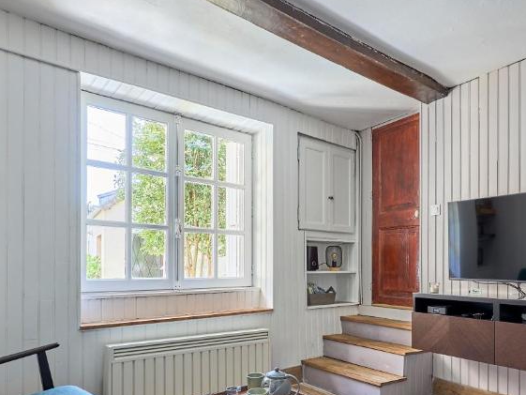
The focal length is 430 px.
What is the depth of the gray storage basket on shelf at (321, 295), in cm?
448.4
